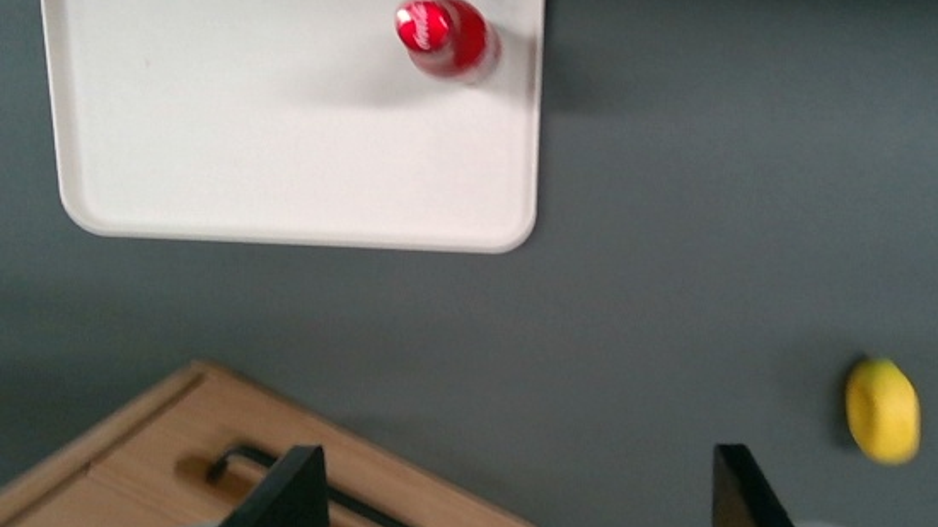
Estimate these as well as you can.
To spot the yellow lemon near the beginning of an edge-to-edge sweep of the photo, should the sweep begin at the left or right edge?
A) left
B) right
=> B) right
If the robot kept only the left half of the image, would the part of the tray at <258, 79> still be visible?
A) yes
B) no
=> A) yes
